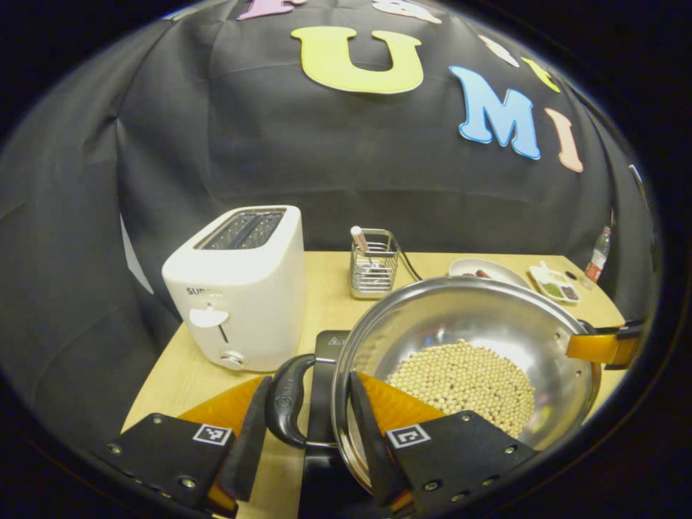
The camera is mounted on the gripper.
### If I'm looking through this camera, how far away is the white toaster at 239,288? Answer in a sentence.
The camera is 17.3 cm from the white toaster at 239,288.

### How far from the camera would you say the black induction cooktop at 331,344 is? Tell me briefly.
Estimated at 25.4 cm.

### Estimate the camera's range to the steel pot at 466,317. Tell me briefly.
Looks like 23.4 cm.

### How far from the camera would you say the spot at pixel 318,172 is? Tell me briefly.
Around 51.3 cm.

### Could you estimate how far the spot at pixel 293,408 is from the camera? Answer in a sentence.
The depth is 10.0 cm.

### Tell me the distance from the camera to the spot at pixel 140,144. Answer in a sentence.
It's roughly 36.1 cm from the lens.

